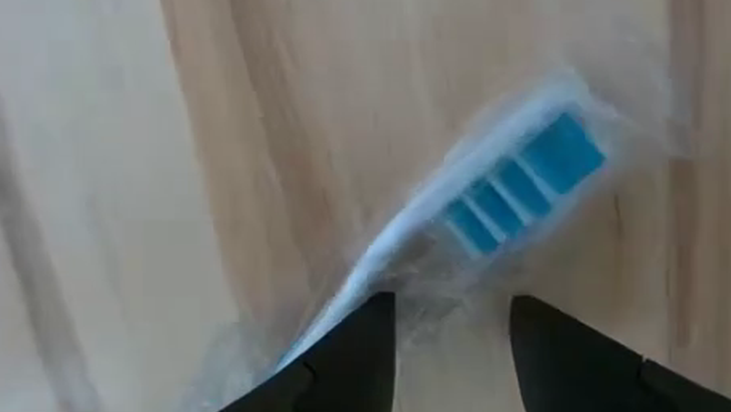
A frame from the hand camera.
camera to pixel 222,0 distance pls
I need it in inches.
approx. 4.0 in
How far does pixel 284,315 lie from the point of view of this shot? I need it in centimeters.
approx. 11.4 cm
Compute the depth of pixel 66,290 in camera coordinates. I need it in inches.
approx. 4.9 in
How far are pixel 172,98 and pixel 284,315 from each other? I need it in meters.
approx. 0.050 m
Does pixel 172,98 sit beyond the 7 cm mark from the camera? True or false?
true
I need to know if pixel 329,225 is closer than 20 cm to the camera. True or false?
true
